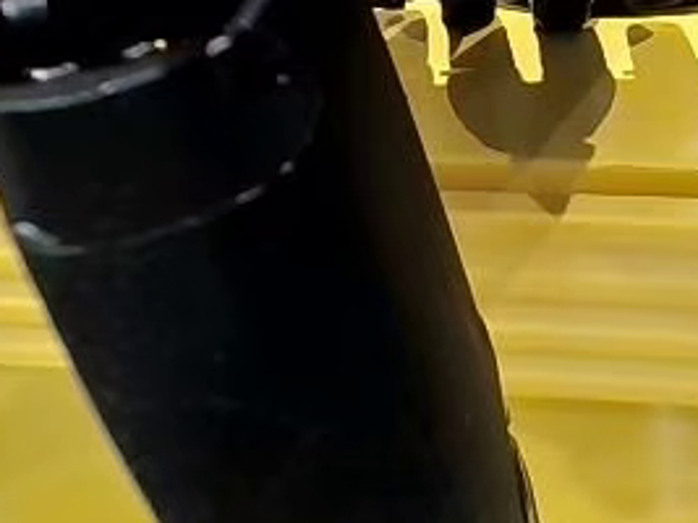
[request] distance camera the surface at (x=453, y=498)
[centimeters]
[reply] 6.9 centimeters from the camera.
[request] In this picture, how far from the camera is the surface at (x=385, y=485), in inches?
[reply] Estimated at 2.6 inches.
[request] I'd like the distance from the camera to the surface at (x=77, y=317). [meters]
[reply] The depth is 0.062 meters.
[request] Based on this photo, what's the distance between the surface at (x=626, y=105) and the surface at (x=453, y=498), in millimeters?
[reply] roughly 106 millimeters
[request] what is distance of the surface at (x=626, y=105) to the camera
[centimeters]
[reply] 14.9 centimeters.
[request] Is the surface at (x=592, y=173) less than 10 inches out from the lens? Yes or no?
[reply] yes
